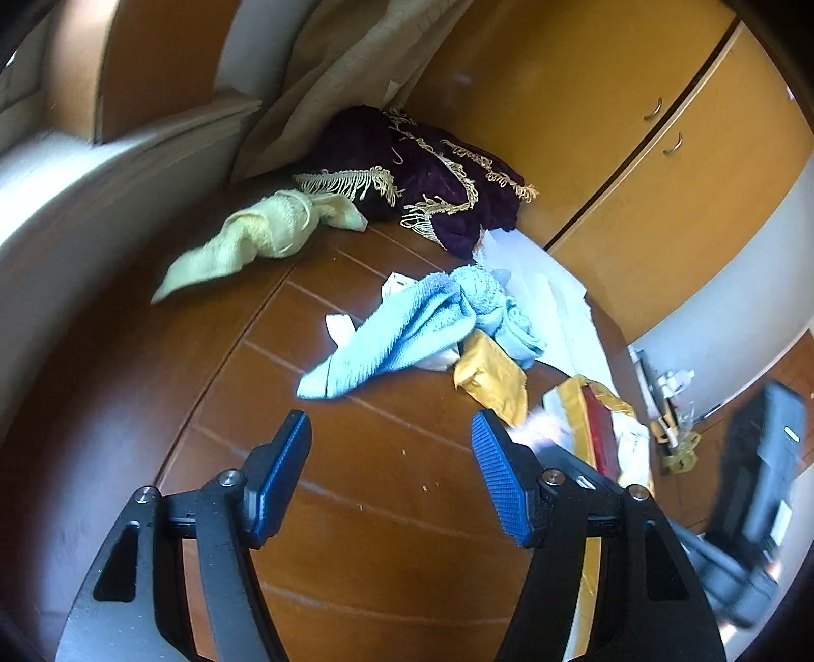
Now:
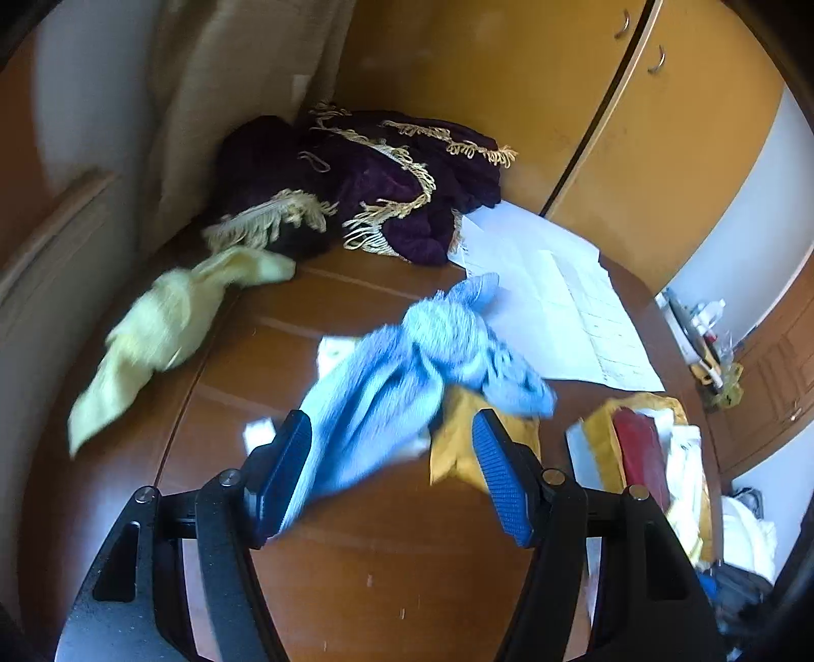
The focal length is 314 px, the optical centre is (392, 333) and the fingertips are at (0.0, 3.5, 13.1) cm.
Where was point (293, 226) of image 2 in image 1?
[379, 193]
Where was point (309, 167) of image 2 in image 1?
[391, 156]
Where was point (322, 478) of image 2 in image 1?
[388, 358]
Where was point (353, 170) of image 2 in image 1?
[419, 169]
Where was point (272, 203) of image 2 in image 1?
[366, 172]
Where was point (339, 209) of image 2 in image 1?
[403, 195]
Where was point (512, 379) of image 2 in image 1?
[519, 325]
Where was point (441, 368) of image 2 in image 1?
[474, 309]
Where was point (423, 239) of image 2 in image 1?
[458, 235]
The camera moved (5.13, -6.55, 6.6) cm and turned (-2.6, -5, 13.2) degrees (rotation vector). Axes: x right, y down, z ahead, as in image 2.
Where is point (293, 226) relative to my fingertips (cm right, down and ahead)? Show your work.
Match in image 1: (379, 193)
Lens distortion: small
Corrected for the turn = (379, 193) rotated by (2.6, 5, -13.2) degrees = (372, 180)
Parallax in x = 372 - 293 = 79 px
Pixels from centre = 372 - 392 = -20 px
Depth = (focal length * move right - pixels from centre * move ahead) / parallax = (314 * 5.13 - (-20) * 6.6) / 79 = (1610.82 - (-132)) / 79 = 1742.82 / 79 = 22.1 cm
Right of the camera ~ -7.5 cm
Down from the camera ~ -8.1 cm
From the fingertips = (right, down, depth) - fingertips = (-7.5, -8.1, 22.1) - (0.0, 3.5, 13.1) = (-7.5, -11.6, 9.0) cm
Is that point where the fingertips would close? no
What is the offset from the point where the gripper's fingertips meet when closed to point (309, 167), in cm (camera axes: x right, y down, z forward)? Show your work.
Match in image 1: (391, 156)
Lens distortion: too large to triangulate
Estimated depth ~ 24.6 cm
Right of the camera ~ -7.4 cm
Down from the camera ~ -14.9 cm
From the fingertips = (right, down, depth) - fingertips = (-7.4, -14.9, 24.6) - (0.0, 3.5, 13.1) = (-7.4, -18.4, 11.5) cm
Is that point where the fingertips would close? no
